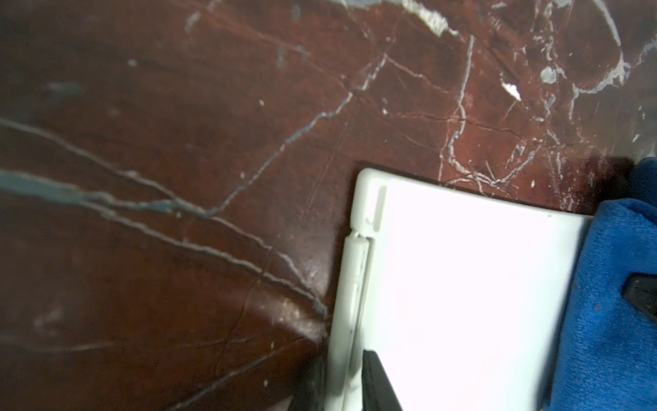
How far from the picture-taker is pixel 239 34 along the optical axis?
7.0 cm

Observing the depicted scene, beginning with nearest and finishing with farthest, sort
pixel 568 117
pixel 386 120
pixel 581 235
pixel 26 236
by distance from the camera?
1. pixel 26 236
2. pixel 386 120
3. pixel 568 117
4. pixel 581 235

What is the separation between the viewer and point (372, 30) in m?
0.084

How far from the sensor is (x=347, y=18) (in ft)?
0.262

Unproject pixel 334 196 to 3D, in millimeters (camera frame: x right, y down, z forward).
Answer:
(2, -3, 88)

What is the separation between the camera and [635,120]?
0.557ft

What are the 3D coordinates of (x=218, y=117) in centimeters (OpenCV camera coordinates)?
(-2.7, -2.1, 7.1)

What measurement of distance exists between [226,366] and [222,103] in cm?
7.0

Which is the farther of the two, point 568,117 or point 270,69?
point 568,117

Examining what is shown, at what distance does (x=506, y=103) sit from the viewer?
0.115 meters

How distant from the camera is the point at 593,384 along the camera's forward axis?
150mm

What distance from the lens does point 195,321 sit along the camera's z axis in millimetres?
78

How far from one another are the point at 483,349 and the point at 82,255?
0.533 feet

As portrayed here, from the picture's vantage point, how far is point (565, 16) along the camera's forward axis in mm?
121

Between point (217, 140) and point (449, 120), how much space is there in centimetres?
8.2

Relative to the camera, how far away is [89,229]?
6.5 centimetres

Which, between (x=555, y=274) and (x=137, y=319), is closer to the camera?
(x=137, y=319)

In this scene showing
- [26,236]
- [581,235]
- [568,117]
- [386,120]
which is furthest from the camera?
[581,235]

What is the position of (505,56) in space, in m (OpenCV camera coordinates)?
(0.073, -0.057, 0.109)

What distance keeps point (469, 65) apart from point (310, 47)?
64 millimetres

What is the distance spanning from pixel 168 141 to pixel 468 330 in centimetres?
13.8

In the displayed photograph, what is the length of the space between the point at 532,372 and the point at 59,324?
0.225 m

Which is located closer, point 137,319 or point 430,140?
point 137,319
